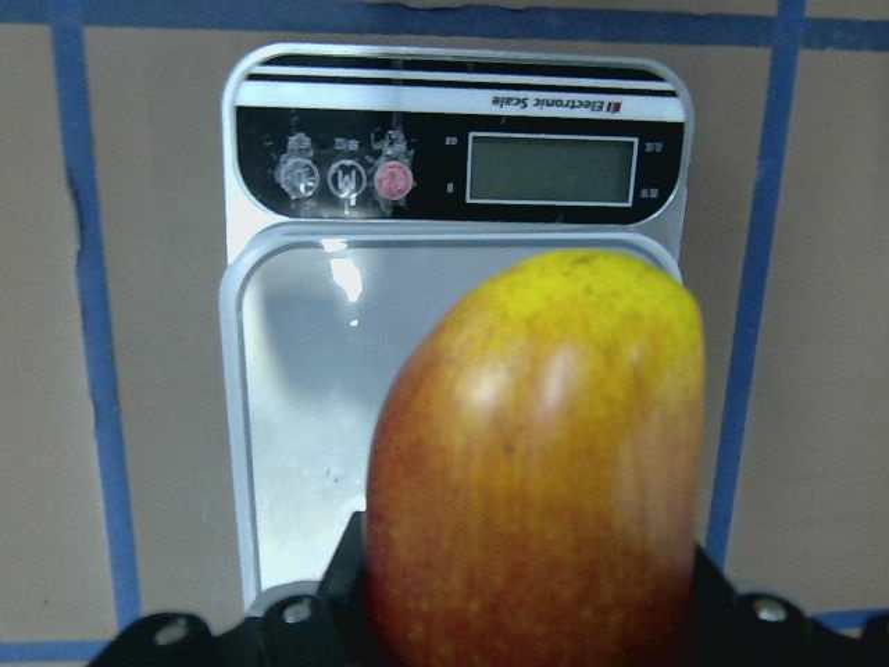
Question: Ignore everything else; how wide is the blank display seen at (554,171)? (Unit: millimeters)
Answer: ~23 millimeters.

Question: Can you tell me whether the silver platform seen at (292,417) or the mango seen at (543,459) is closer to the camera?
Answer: The mango.

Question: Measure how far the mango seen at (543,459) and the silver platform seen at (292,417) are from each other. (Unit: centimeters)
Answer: ~16.0 centimeters.

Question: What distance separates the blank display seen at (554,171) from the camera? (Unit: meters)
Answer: ~0.227 meters.

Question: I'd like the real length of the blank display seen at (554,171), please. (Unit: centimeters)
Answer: ~5.9 centimeters.

